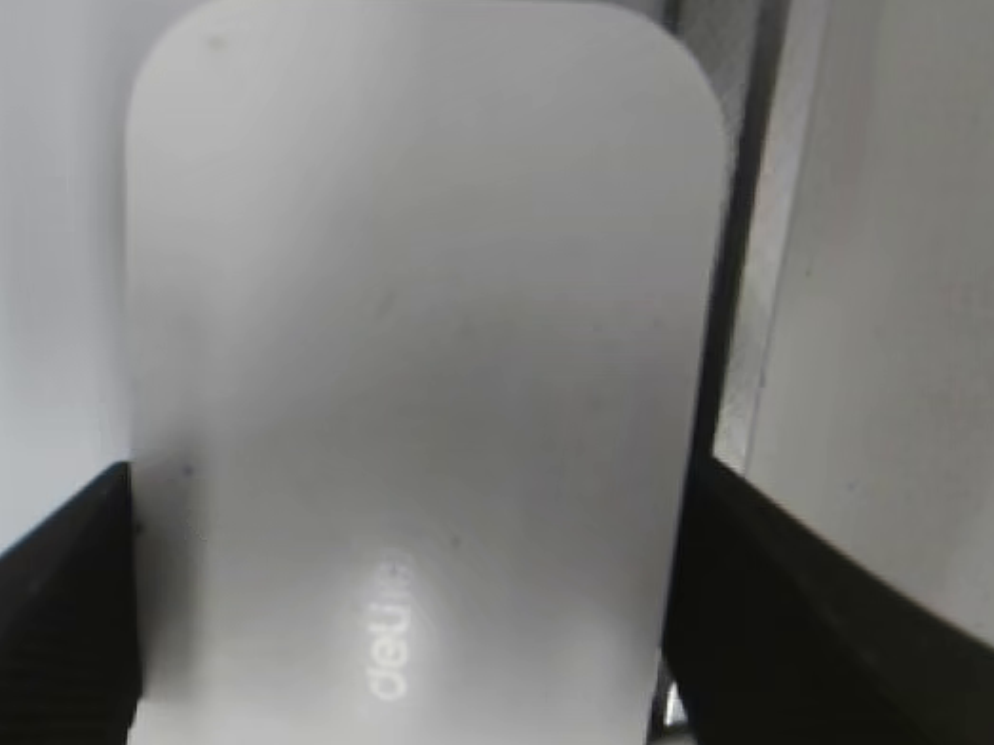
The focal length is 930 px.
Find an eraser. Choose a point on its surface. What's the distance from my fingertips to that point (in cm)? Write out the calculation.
Where the fingertips would meet: pixel (405, 518), depth ~ 12.1 cm
Eraser: pixel (411, 396), depth ~ 10.0 cm
Forward = object depth - fingertip depth = 10.0 - 12.1 = -2.1 cm
Right of the fingertips ~ 0.1 cm
Down from the fingertips ~ -1.7 cm
Total distance = sqrt(forward**2 + right**2 + down**2) = sqrt((-2.1)**2 + 0.1**2 + (-1.7)**2) = 2.7 cm
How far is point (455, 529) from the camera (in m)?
0.103
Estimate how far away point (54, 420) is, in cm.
14.5
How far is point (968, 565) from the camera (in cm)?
14.3
